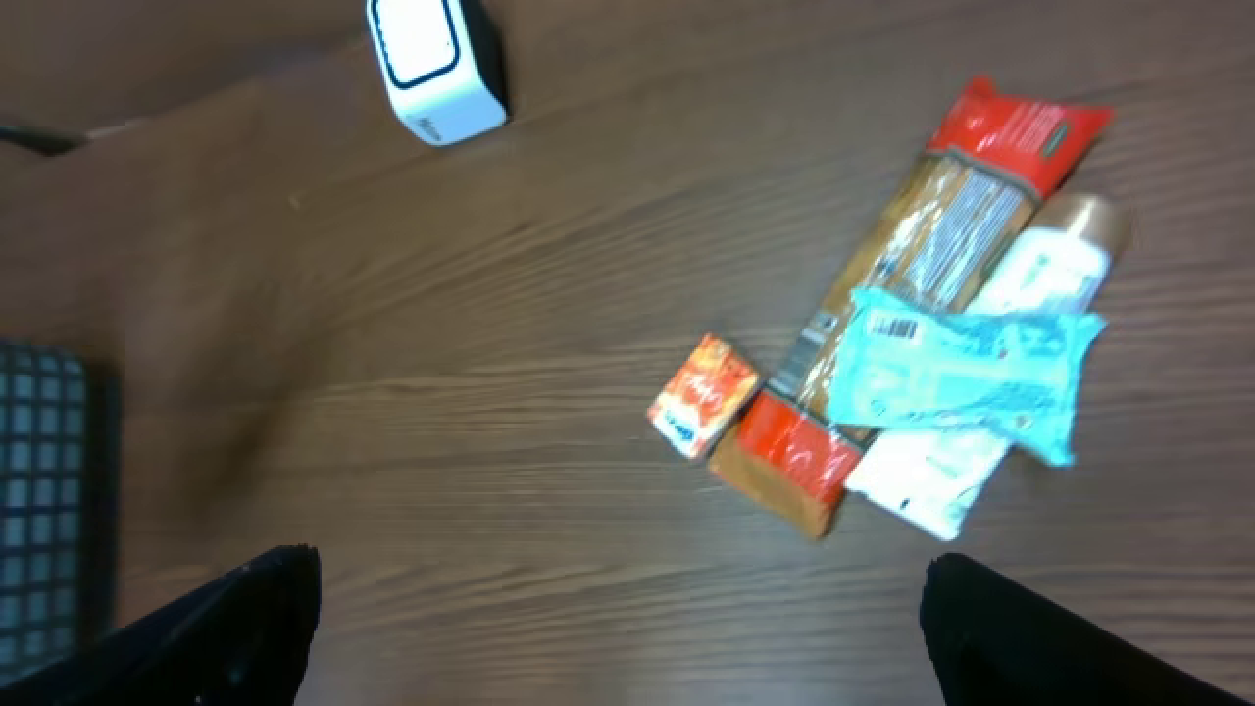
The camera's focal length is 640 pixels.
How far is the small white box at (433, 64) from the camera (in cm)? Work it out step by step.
Real size ≈ 10.3 cm
Opposite edges: (385, 78), (499, 47)
Size in pixels = √((499 − 385)² + (78 − 47)²) = 118 px
Distance from the camera = focal length × real size / size in pixels = 640 × 10.3 / 118 = 55.9 cm
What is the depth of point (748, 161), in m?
0.48
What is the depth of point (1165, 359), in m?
0.36
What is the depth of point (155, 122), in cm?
78.6
